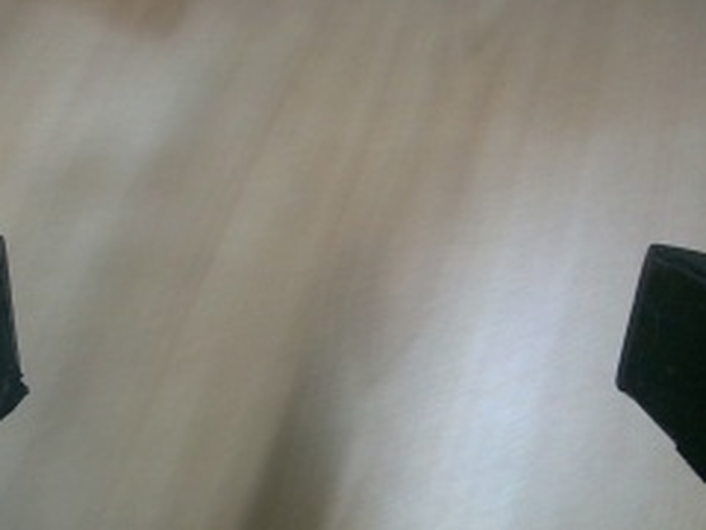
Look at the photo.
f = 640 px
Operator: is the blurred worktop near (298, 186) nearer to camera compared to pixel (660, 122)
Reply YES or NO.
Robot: YES
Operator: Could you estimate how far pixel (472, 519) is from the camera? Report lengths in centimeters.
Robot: Depth: 17.8 cm.
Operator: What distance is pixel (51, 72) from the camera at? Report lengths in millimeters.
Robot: Maybe 205 mm.
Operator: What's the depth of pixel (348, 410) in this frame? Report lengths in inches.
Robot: Looks like 7.2 in.
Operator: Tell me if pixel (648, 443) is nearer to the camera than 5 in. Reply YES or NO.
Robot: NO
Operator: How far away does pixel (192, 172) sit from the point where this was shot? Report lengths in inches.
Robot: Its depth is about 7.9 in.
